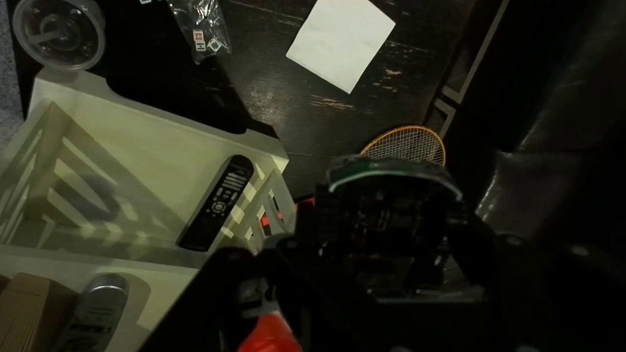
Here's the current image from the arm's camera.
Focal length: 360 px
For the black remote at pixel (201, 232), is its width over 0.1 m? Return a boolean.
false
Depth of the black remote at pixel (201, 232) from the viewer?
0.737 m
